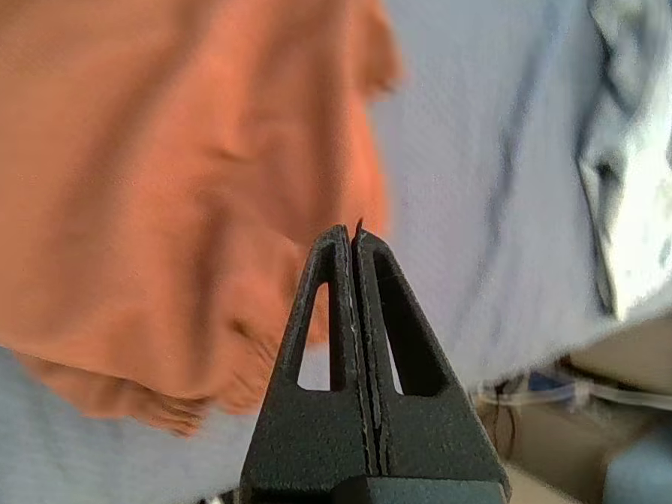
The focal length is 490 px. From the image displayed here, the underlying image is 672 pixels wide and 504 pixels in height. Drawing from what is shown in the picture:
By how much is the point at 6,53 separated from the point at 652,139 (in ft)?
1.690

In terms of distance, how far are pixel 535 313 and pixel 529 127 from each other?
7.22 inches

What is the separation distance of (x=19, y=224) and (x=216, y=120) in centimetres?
8.6

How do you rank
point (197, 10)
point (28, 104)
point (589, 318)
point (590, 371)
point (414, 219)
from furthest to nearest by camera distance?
1. point (590, 371)
2. point (589, 318)
3. point (414, 219)
4. point (197, 10)
5. point (28, 104)

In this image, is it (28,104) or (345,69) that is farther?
(345,69)

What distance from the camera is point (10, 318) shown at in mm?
170

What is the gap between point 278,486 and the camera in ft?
0.222

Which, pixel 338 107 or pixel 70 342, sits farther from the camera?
pixel 338 107

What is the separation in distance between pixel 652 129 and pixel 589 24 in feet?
0.372

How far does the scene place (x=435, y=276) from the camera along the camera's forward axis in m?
0.379

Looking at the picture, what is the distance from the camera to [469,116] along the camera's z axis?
14.54 inches

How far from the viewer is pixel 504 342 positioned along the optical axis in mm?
472

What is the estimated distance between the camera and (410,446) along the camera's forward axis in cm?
7.4

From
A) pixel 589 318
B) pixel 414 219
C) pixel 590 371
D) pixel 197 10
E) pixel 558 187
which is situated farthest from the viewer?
pixel 590 371

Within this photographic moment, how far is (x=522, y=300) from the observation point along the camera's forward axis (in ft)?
1.529

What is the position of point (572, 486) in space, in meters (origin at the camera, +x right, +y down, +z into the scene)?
(0.628, 0.625, 1.328)

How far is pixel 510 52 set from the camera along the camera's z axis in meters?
0.382

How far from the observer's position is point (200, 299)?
203mm

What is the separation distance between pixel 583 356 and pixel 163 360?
1.444 meters

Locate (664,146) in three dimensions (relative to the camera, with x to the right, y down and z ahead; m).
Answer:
(0.323, -0.104, 0.502)

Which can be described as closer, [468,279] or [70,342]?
[70,342]

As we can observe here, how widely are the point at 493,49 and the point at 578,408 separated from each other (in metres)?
1.323

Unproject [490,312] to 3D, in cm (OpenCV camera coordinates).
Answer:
(13.5, 5.4, 43.9)
